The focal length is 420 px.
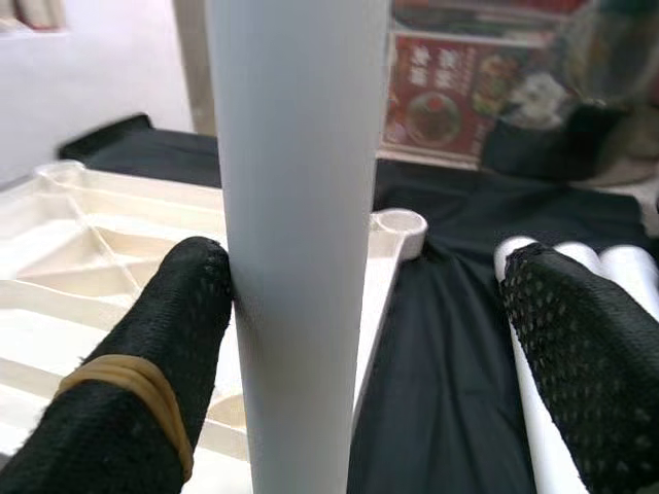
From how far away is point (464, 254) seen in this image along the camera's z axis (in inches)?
17.56

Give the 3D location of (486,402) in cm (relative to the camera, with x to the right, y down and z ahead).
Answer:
(10.8, 11.6, 30.0)

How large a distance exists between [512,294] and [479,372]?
25.7cm

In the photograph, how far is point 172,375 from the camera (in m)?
0.061

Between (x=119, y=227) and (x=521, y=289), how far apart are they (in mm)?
463

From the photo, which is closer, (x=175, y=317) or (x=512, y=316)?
(x=175, y=317)

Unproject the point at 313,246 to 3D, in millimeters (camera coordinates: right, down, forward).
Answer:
(-4, 1, 81)

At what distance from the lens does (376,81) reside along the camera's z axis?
0.253 feet

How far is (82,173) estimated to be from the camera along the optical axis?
1.696 ft

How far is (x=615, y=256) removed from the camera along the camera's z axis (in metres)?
0.378

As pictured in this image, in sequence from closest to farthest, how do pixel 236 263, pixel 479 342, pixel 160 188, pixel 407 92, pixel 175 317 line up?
pixel 175 317 < pixel 236 263 < pixel 479 342 < pixel 160 188 < pixel 407 92

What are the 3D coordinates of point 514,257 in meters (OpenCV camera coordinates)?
(0.040, 0.003, 0.094)

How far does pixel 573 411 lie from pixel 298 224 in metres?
0.058

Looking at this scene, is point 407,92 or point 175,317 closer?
point 175,317

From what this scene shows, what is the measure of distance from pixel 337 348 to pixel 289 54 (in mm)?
62

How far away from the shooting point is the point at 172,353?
0.063 meters

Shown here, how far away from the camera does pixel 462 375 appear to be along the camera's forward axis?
0.320 meters

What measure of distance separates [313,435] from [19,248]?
473mm

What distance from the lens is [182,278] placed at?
76mm

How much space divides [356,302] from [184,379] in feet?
0.138

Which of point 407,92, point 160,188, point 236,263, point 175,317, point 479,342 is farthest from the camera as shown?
point 407,92

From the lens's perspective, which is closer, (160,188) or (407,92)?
(160,188)

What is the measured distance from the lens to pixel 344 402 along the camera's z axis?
104 mm
